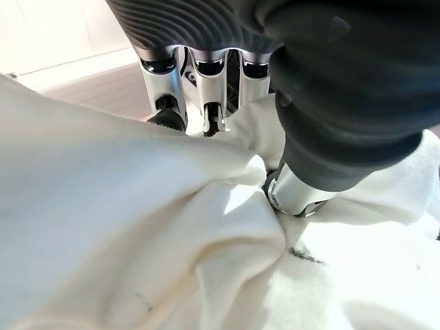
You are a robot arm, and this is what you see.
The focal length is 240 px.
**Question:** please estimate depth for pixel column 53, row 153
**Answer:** 9.1cm

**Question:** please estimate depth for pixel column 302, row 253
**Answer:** 8.1cm

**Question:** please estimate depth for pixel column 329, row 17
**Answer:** 4.8cm

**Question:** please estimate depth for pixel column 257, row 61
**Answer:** 11.7cm

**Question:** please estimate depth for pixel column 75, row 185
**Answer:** 9.2cm

